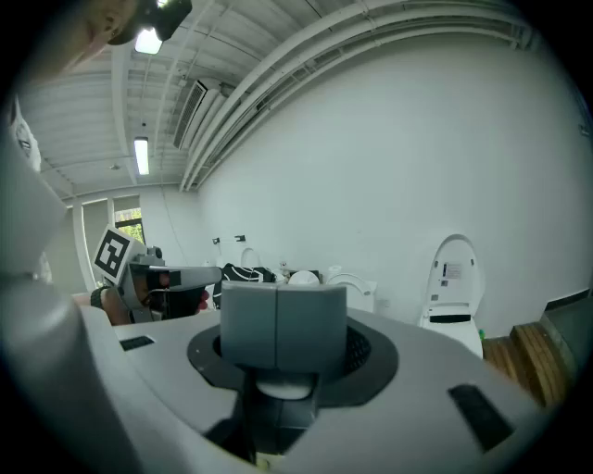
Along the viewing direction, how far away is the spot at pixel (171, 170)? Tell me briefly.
The camera is 235.4 centimeters from the spot at pixel (171, 170).

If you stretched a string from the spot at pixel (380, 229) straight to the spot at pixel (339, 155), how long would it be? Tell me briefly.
It's about 66.9 centimeters.

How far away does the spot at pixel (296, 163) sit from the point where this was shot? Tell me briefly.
The camera is 130.4 centimeters from the spot at pixel (296, 163).

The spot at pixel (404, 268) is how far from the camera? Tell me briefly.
Roughly 87.6 centimeters.

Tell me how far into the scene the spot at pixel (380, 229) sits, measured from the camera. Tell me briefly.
95.3 centimeters.

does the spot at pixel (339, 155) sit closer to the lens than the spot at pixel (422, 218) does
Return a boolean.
False

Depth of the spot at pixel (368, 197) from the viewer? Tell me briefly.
Estimated at 96.9 centimeters.

